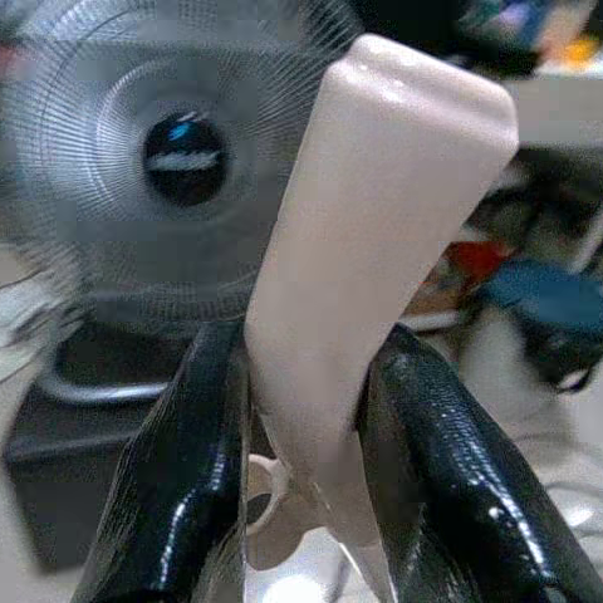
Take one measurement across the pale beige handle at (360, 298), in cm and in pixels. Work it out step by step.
Real span ≈ 6.8 cm
Edges: (306, 479), (433, 61)
Apparent span = √((433 − 306)² + (479 − 61)²) = 437 px
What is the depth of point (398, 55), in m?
0.063
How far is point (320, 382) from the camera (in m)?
0.078
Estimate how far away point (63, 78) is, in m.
0.545
